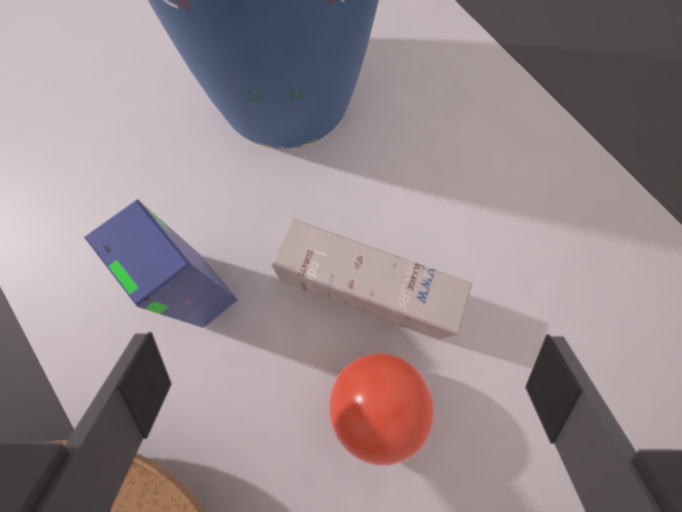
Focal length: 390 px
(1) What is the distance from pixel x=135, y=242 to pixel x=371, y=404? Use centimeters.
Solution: ~9 cm
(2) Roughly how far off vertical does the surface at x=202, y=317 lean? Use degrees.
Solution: ~0°
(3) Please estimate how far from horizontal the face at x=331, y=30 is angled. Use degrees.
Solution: ~86°
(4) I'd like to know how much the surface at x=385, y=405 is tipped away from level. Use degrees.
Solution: ~9°
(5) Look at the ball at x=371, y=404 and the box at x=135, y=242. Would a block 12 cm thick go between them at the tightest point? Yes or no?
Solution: no
